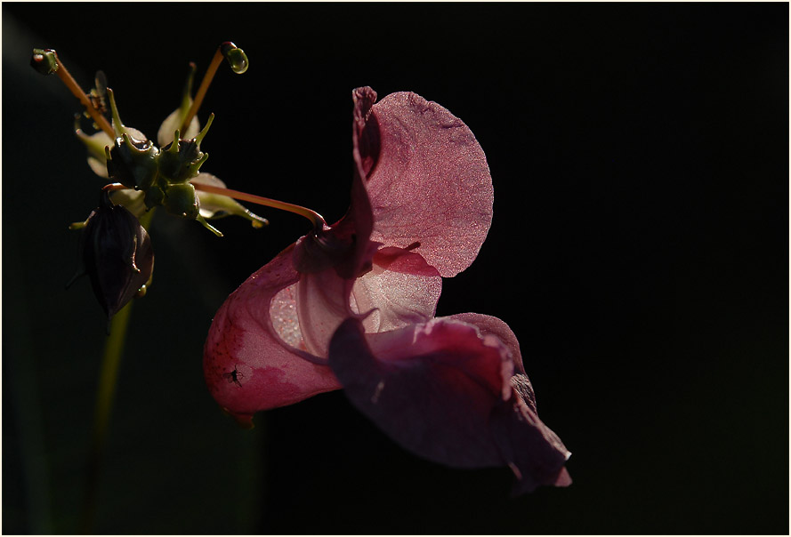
Please work out how wide the pink flower is. Measure in cm. Digits only. Answer: 3
How wide does the upper petal hood measure (cm)? Digits only. Answer: 1
The flower petal located at (448, 398) width (cm)? Digits only. Answer: 1
How long is the flower petal located at (448, 398), as best you can tell (cm)? Digits only. Answer: 2
